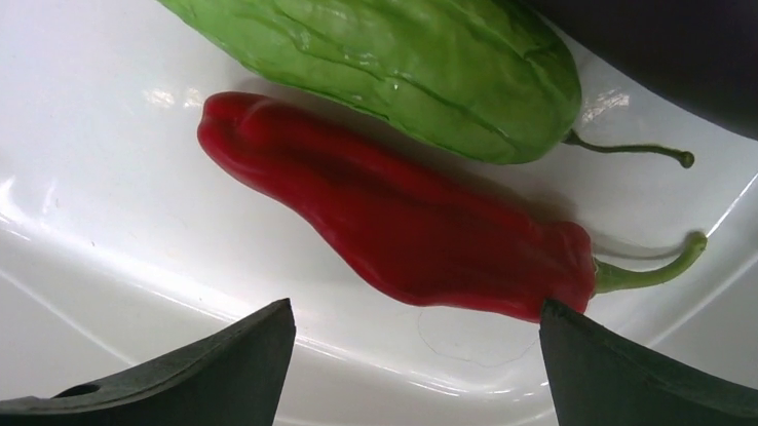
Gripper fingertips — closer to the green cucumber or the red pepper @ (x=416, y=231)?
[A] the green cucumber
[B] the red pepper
B
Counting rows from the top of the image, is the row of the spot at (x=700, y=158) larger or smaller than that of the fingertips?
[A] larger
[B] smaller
B
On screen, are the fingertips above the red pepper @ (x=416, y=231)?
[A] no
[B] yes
A
